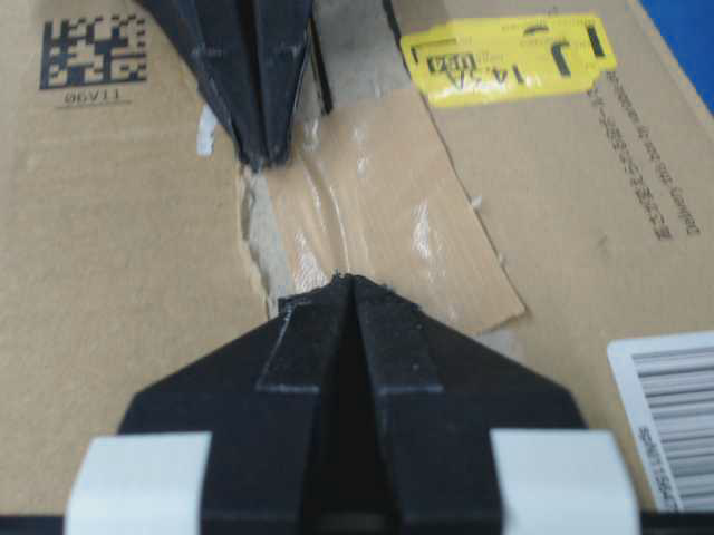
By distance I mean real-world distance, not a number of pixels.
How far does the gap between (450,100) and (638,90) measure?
0.181ft

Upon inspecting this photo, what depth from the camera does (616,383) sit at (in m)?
0.158

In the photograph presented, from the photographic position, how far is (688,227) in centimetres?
18.0

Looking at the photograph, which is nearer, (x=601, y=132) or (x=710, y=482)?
(x=710, y=482)

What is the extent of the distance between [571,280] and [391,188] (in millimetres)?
50

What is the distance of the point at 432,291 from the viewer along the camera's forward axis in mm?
170

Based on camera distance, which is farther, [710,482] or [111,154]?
[111,154]

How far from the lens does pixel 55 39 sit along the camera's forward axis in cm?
22.0

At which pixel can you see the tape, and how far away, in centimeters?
[389,212], 18.0 centimeters

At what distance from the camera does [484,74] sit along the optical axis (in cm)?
20.6

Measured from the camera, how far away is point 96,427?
160 mm

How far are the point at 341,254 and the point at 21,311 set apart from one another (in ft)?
0.262

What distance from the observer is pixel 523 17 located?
0.720ft

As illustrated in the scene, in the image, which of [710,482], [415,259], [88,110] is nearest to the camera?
[710,482]

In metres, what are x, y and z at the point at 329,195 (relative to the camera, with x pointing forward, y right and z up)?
(0.183, -0.006, 0.021)

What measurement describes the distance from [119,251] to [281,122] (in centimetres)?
5.3

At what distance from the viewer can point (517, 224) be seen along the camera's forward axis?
179 mm

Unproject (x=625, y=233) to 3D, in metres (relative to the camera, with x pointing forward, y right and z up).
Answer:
(0.178, 0.067, 0.011)
